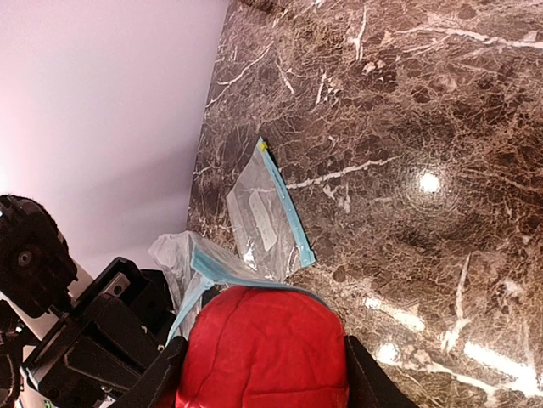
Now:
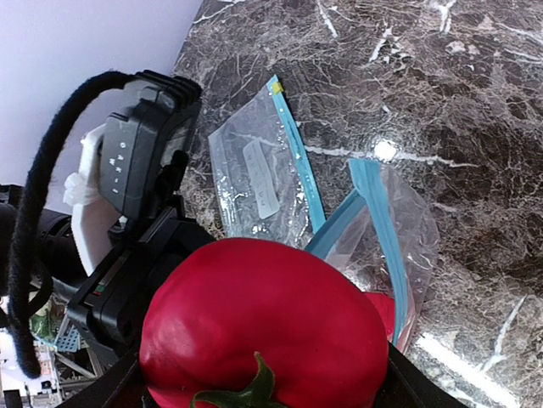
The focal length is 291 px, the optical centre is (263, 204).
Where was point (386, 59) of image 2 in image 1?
[325, 98]
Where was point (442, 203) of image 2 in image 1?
[380, 197]
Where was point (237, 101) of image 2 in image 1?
[242, 164]
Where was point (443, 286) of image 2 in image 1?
[396, 267]
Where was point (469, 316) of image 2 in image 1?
[424, 287]
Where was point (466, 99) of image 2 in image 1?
[381, 106]
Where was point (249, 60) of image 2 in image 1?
[245, 129]
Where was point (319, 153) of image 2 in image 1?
[295, 188]
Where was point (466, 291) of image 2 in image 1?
[415, 266]
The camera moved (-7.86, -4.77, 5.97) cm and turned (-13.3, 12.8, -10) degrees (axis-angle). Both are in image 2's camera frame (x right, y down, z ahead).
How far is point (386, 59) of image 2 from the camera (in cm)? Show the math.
In image 1: (325, 98)
Lens distortion: too large to triangulate
Depth ≈ 21.7 cm
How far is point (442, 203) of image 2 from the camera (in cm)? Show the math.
In image 1: (380, 197)
Lens distortion: too large to triangulate
Depth ≈ 18.2 cm
